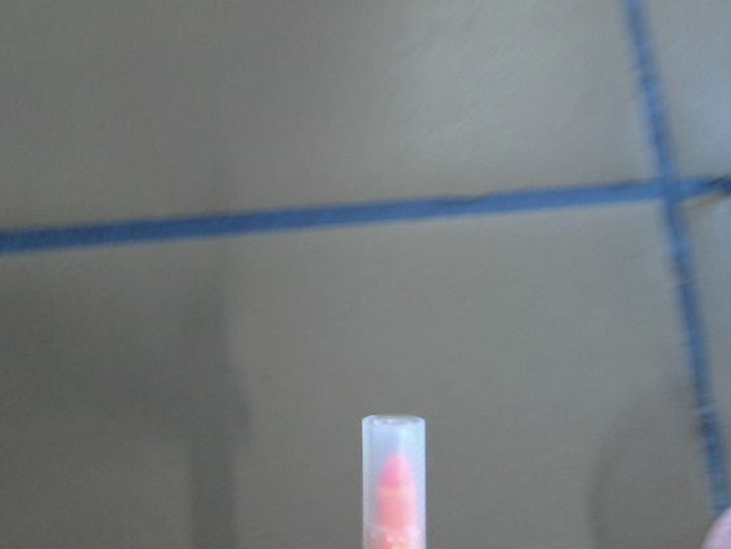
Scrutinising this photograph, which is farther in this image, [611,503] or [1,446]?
[611,503]

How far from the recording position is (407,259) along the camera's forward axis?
25.4 cm

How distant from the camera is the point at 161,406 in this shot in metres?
0.233

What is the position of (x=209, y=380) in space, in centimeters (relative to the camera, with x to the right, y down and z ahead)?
(-6.2, 4.2, 23.6)

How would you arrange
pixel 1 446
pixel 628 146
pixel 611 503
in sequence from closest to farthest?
pixel 1 446, pixel 611 503, pixel 628 146

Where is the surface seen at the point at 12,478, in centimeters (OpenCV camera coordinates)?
(-13.3, 7.7, 22.3)

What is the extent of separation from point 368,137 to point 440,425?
12.6 centimetres

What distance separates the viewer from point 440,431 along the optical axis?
0.803 ft

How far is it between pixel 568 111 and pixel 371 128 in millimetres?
91

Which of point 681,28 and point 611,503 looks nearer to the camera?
point 611,503

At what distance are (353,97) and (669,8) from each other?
0.161 m

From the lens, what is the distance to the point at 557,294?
0.260m

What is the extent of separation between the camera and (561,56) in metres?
0.277

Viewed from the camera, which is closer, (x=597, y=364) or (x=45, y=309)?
(x=45, y=309)

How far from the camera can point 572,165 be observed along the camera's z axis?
270 millimetres

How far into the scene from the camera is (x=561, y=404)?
253mm

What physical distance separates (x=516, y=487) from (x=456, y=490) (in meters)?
0.025

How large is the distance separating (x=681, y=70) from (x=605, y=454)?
181 mm

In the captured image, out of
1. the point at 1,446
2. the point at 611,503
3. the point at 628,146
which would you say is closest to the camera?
the point at 1,446

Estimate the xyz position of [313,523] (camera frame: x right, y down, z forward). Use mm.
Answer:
(-20, 97, 233)

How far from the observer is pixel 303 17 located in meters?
0.264

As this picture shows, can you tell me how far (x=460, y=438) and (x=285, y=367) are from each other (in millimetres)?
77

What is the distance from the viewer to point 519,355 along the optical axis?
25.4cm
